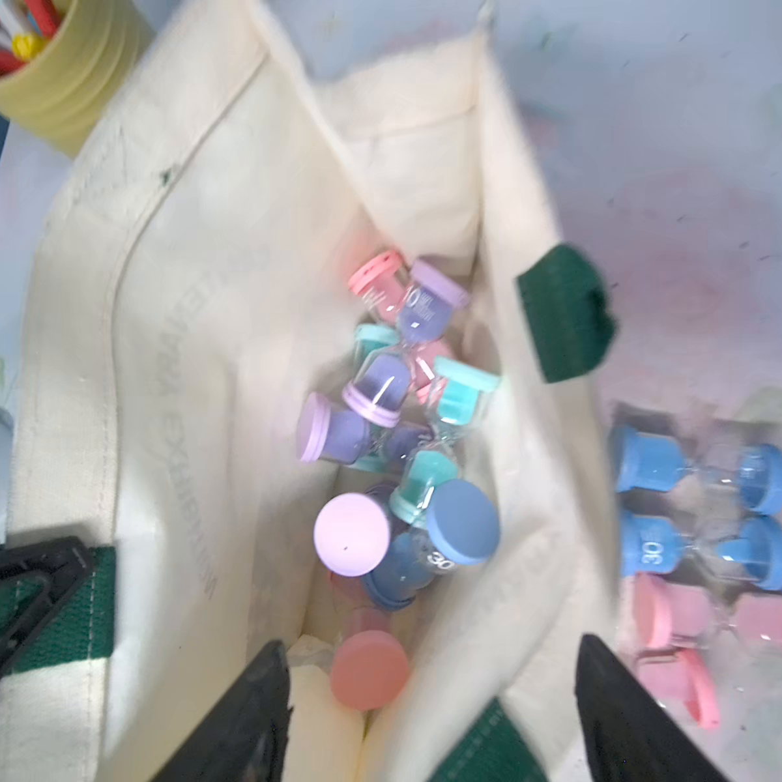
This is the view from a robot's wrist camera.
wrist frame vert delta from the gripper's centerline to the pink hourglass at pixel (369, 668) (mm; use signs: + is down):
150
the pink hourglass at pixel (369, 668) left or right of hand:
left
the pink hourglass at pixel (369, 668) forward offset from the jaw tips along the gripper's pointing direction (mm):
97
